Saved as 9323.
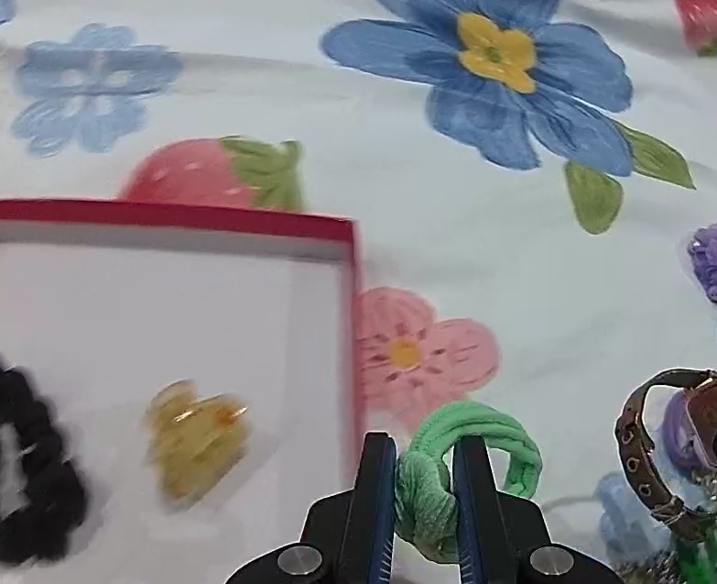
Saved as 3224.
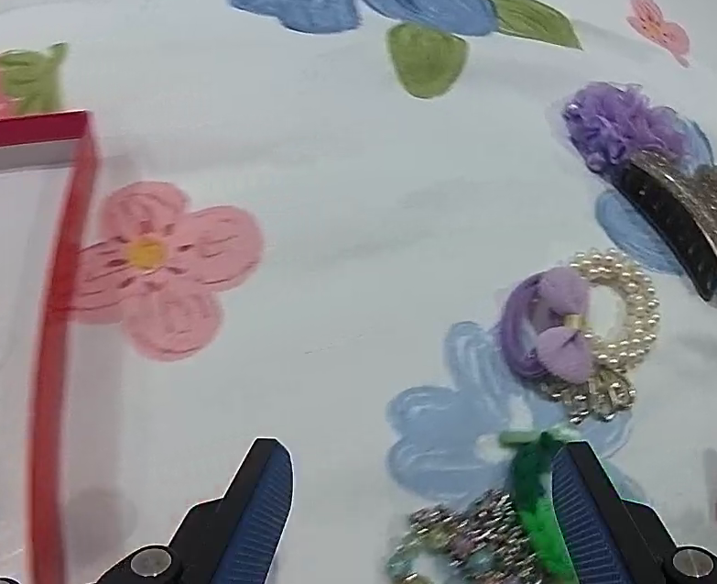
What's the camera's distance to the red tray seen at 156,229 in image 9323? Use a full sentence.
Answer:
The red tray seen at 156,229 in image 9323 lies at roughly 271 millimetres from the camera.
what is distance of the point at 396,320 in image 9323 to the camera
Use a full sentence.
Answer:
The point at 396,320 in image 9323 sits 276 millimetres from the camera.
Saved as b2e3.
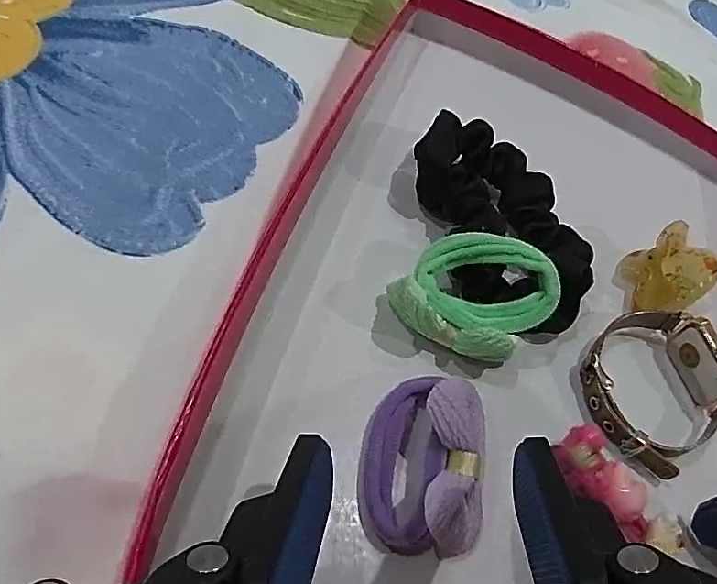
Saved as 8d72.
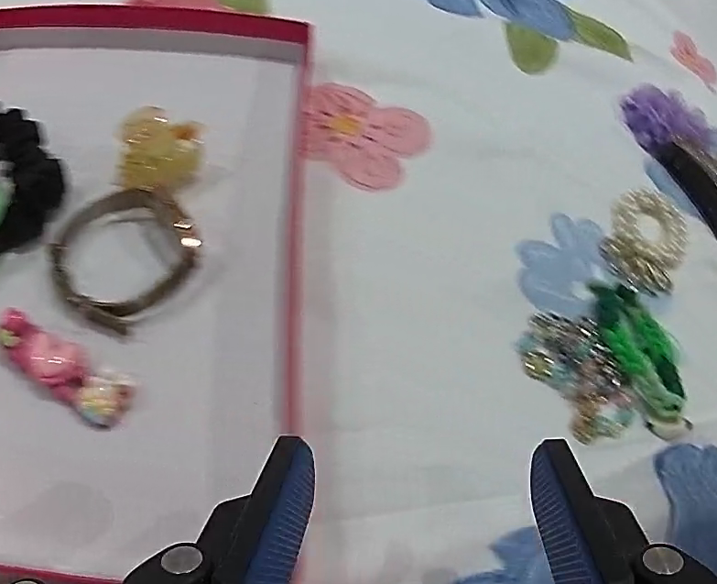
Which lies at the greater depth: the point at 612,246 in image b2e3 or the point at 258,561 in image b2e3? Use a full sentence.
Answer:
Of the two, the point at 612,246 in image b2e3 and the point at 258,561 in image b2e3, the farther is the point at 612,246 in image b2e3.
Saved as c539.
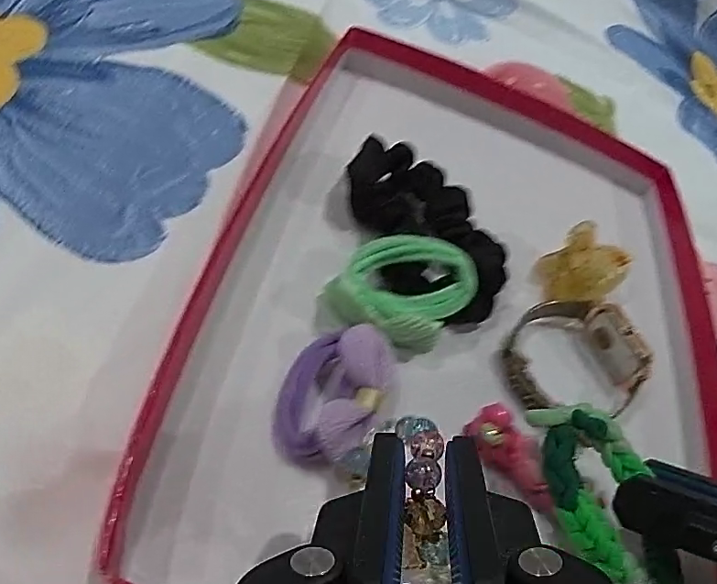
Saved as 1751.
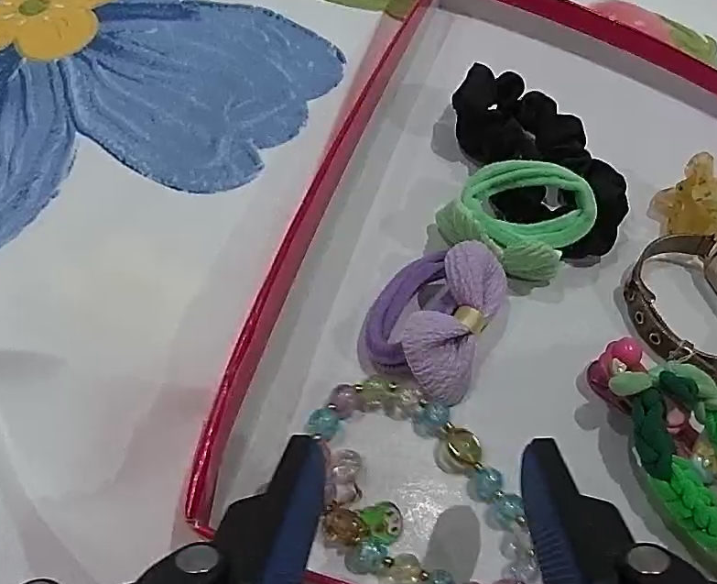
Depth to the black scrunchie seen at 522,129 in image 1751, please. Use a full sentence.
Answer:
Relative to the camera, the black scrunchie seen at 522,129 in image 1751 sits at a depth of 206 millimetres.
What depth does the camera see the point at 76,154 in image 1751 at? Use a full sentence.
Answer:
Judging by eye, the point at 76,154 in image 1751 is 172 millimetres from the camera.
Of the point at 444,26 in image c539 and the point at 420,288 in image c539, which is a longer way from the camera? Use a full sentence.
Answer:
As for the point at 444,26 in image c539 and the point at 420,288 in image c539, the farther away is the point at 444,26 in image c539.
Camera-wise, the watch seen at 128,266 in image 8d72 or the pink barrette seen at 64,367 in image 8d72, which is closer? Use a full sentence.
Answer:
Weighing the watch seen at 128,266 in image 8d72 against the pink barrette seen at 64,367 in image 8d72 for camera distance, the nearer is the pink barrette.
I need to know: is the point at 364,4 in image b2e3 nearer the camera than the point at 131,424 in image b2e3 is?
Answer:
No
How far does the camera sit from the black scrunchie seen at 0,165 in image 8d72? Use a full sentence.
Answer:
The camera is separated from the black scrunchie seen at 0,165 in image 8d72 by 220 millimetres.
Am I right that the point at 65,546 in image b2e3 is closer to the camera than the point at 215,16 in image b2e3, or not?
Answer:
Yes
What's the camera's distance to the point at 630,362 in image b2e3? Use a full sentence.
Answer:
The point at 630,362 in image b2e3 sits 195 millimetres from the camera.
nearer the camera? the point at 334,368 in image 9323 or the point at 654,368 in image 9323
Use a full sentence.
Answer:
The nearer to the camera, of the point at 334,368 in image 9323 and the point at 654,368 in image 9323, is the point at 334,368 in image 9323.
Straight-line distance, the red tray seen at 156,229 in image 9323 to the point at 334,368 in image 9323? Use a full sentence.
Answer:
The Euclidean distance from the red tray seen at 156,229 in image 9323 to the point at 334,368 in image 9323 measures 114 millimetres.
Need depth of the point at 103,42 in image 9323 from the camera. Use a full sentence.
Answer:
The z-distance from the camera to the point at 103,42 in image 9323 is 326 millimetres.
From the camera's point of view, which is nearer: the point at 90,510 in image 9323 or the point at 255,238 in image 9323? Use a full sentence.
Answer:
Comparing the point at 90,510 in image 9323 with the point at 255,238 in image 9323, the nearer to the camera is the point at 90,510 in image 9323.
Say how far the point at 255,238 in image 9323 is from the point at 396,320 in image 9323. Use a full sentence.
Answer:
Measured point to point, the point at 255,238 in image 9323 and the point at 396,320 in image 9323 are 82 millimetres apart.
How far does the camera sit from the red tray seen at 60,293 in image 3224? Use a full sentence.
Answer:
From the lens, the red tray seen at 60,293 in image 3224 is about 182 millimetres away.
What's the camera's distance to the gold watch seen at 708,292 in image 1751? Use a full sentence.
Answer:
Along the camera's viewing axis, the gold watch seen at 708,292 in image 1751 is 199 millimetres out.
